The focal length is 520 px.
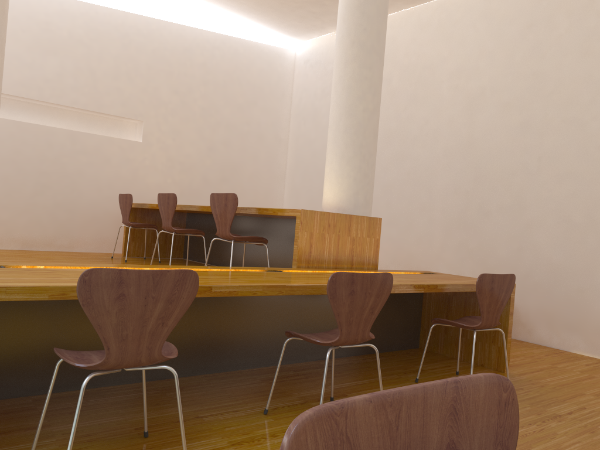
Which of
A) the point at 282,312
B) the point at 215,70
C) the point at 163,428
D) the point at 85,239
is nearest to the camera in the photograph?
the point at 163,428

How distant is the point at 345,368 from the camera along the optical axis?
3274mm

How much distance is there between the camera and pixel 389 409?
55 centimetres

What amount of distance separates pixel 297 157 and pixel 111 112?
264 cm

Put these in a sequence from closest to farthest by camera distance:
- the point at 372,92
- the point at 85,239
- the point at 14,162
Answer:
the point at 372,92 < the point at 14,162 < the point at 85,239

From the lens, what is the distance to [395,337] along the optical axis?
389 cm

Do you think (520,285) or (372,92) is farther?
(520,285)

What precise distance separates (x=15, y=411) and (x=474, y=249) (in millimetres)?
4250

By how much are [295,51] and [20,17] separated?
3707 mm

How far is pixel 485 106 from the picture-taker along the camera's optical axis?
5213 mm

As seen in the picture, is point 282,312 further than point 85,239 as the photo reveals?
No

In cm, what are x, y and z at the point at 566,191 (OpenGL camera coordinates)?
(233, 29, -453)

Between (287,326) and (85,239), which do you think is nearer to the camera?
(287,326)

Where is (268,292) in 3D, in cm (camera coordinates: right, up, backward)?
(-14, -29, -226)

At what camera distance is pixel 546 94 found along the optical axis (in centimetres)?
473

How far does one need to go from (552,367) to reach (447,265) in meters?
1.78

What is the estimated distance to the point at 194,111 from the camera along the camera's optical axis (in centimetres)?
682

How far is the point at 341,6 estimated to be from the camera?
4.38 metres

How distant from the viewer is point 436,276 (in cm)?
355

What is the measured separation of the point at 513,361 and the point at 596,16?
3.01 meters

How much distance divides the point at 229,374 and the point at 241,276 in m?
0.76

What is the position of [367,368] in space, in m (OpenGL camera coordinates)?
(0.43, -0.92, -3.32)

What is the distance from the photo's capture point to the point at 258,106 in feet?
24.4
